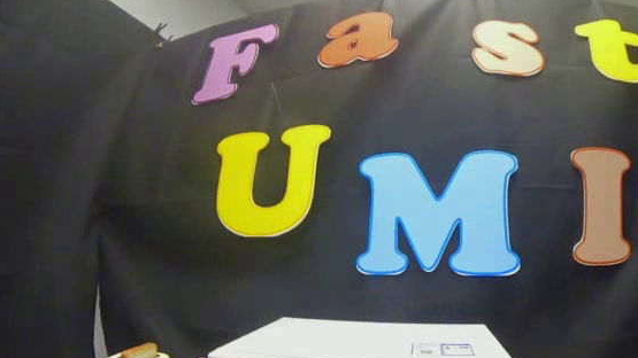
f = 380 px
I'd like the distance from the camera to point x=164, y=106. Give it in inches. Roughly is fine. 46 in
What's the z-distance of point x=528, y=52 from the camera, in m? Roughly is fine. 0.81 m
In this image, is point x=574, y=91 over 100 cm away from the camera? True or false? false
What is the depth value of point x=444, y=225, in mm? 738 mm
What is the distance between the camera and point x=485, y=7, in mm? 896 mm
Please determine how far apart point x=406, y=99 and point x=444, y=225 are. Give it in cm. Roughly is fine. 36 cm
